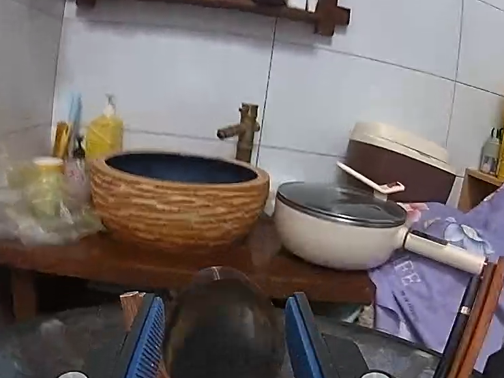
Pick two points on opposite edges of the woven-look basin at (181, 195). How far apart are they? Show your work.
Real size ≈ 34.9 cm
Edge pixels: (90, 191), (261, 213)
Apparent size = √((261 − 90)² + (213 − 191)²) = 172 px
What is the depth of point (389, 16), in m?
1.097
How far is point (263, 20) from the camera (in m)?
1.086
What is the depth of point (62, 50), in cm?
106.9
